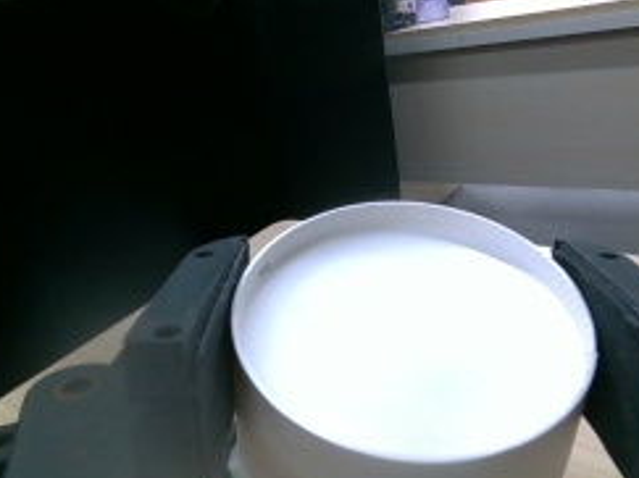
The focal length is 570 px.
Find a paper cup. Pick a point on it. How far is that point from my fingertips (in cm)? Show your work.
Where the fingertips would meet: at (393, 276), depth ≈ 11.2 cm
Paper cup: at (416, 355), depth ≈ 8.1 cm
Forward = object depth - fingertip depth = 8.1 - 11.2 = -3.1 cm
Right of the fingertips ≈ 0.1 cm
Down from the fingertips ≈ 0.9 cm
Total distance = √(forward² + right² + down²) = √((-3.1)² + 0.1² + 0.9²) = 3.2 cm
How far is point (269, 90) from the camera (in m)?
1.454
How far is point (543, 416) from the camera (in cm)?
7.3
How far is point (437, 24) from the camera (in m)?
1.665
